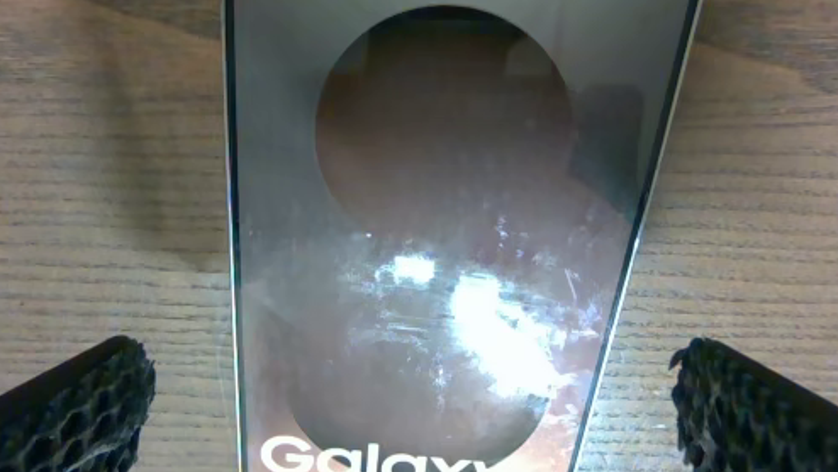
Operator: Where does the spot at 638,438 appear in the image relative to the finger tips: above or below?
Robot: Below
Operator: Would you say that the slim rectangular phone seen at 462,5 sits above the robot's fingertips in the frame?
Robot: Yes
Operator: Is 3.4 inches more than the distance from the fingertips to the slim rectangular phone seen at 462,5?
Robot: Yes
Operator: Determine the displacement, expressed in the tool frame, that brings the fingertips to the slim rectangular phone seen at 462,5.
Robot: 0.3 inches right; 2.3 inches up; 0.8 inches forward
